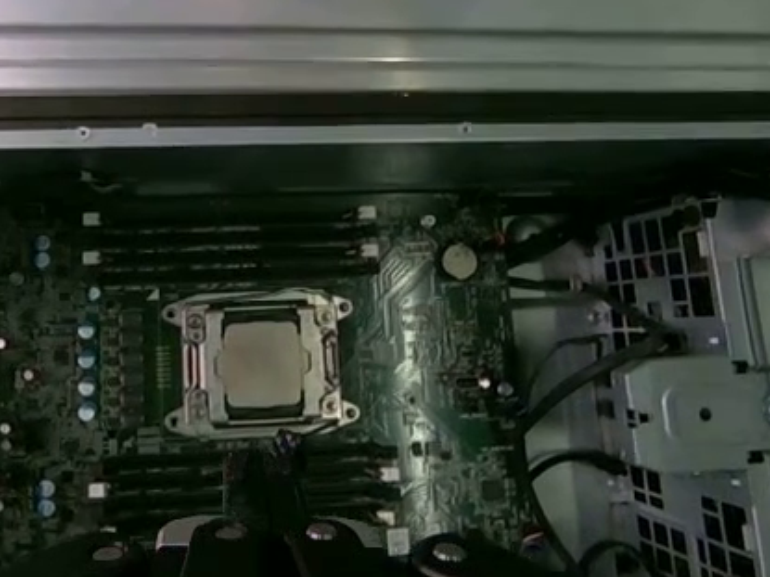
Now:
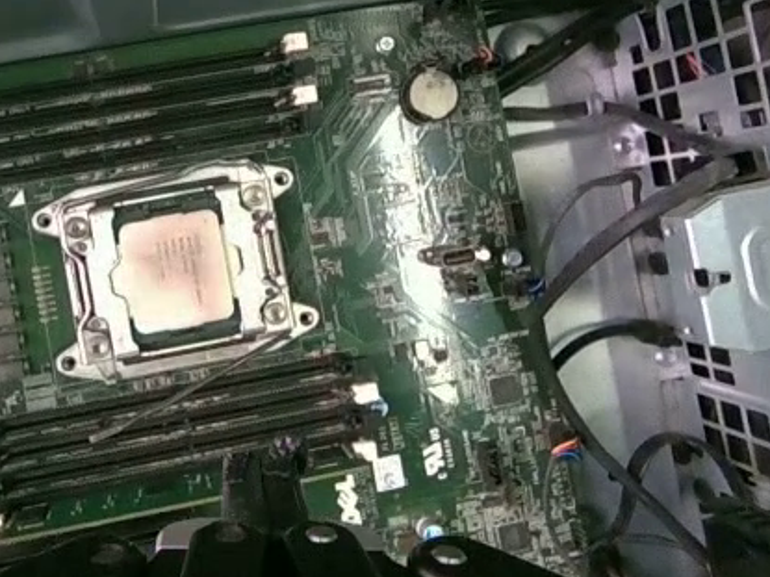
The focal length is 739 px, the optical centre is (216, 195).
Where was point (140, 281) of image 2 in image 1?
[235, 367]
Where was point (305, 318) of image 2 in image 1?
[349, 412]
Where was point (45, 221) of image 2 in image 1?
[170, 314]
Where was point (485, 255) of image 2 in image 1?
[485, 383]
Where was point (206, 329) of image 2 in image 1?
[279, 410]
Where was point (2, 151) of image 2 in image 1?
[148, 259]
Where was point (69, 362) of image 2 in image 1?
[174, 421]
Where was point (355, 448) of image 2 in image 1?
[378, 515]
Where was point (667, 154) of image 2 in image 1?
[624, 328]
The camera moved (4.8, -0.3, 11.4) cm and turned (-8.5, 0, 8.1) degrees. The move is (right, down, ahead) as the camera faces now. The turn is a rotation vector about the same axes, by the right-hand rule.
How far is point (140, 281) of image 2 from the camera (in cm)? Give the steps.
Match in image 1: (235, 367)
Lens distortion: small
Without the rotation = (235, 367) rotated by (8.5, 0, -8.1) degrees = (250, 251)
Shift in x = 250 - 140 = 110 px
Pixels from centre = 250 - 216 = 34 px
Depth = (focal length × move right - pixels from centre × move ahead) / shift = (739 × 4.8 - 34 × 11.4) / 110 = (3547.2 - 387.6) / 110 = 3159.6 / 110 = 28.7 cm
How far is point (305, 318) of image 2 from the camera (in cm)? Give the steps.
Match in image 1: (349, 412)
Lens distortion: small
Without the rotation = (349, 412) rotated by (8.5, 0, -8.1) degrees = (366, 277)
Shift in x = 366 - 305 = 61 px
Pixels from centre = 366 - 216 = 150 px
Depth = (focal length × move right - pixels from centre × move ahead) / shift = (739 × 4.8 - 150 × 11.4) / 61 = (3547.2 - 1710) / 61 = 1837.2 / 61 = 30.1 cm
